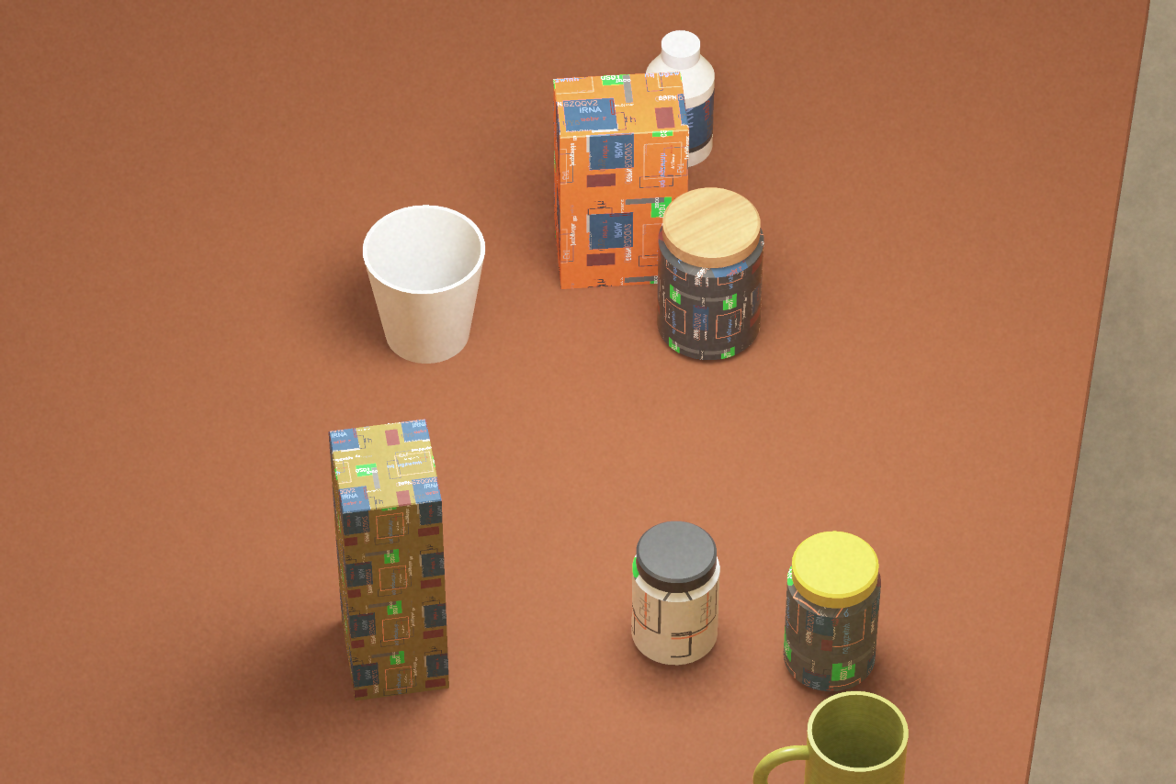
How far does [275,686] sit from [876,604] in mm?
427

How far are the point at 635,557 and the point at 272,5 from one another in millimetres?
712

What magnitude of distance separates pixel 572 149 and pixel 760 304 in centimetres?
18.8

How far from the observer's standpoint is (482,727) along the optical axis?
2981mm

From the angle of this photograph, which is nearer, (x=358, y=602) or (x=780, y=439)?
(x=358, y=602)

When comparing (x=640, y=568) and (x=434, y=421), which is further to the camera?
(x=434, y=421)

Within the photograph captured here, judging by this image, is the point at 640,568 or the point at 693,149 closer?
the point at 640,568

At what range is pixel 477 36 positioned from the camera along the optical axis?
344.7 cm

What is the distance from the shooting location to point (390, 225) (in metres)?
3.189

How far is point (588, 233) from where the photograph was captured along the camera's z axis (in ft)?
10.552

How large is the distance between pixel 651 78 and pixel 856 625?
1.572ft

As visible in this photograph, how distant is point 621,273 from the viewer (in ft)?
10.668

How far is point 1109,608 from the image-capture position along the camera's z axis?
4262 millimetres

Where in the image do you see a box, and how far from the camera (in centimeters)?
(616, 173), 317.1 centimeters

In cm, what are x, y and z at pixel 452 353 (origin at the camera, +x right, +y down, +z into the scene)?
(-10.2, -2.9, 321.1)

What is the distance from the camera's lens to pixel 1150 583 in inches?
168.64

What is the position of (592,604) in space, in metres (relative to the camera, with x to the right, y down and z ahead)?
(0.003, 0.152, 3.055)

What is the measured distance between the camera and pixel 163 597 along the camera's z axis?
3.060 m
